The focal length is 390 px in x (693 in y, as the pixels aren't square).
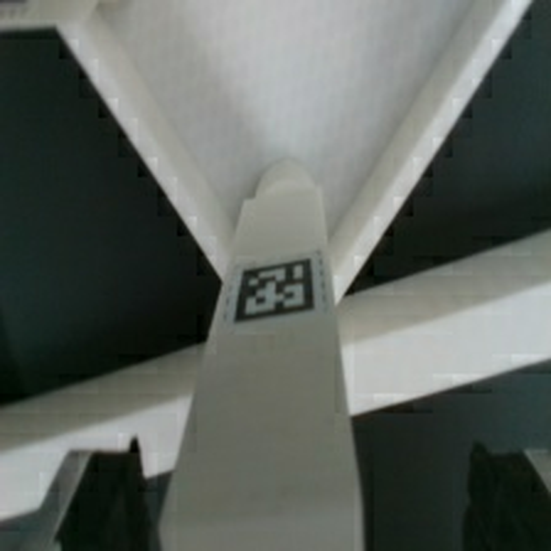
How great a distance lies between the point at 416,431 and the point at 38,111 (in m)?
0.212

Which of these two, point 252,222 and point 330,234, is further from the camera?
point 330,234

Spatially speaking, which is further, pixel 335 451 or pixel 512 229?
pixel 512 229

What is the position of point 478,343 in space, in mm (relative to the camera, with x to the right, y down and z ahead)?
(87, 18, 170)

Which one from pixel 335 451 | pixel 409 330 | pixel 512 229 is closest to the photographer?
pixel 335 451

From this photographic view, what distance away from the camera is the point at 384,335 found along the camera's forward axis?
17.1cm

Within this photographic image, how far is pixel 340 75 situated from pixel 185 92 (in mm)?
71

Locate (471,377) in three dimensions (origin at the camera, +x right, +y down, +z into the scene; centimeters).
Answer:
(8.5, 2.7, 17.3)

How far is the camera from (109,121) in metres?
0.183

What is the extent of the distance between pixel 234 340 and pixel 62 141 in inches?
5.48

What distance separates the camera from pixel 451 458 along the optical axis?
21.8 cm

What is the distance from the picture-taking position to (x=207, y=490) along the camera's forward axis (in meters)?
0.064

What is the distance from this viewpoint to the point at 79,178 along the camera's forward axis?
7.43 inches

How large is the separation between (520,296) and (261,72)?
0.125 meters

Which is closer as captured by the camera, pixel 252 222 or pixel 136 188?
pixel 252 222

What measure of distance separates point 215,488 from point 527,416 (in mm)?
209

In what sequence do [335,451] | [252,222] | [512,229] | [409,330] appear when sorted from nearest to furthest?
[335,451], [252,222], [409,330], [512,229]

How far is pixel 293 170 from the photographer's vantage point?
0.177 metres

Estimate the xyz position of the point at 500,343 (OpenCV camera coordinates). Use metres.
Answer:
(0.096, 0.018, 0.170)

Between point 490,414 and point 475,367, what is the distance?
0.172ft

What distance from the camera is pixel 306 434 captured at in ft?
0.225

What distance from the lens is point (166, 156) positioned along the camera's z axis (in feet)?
0.524

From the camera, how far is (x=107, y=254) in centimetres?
19.6
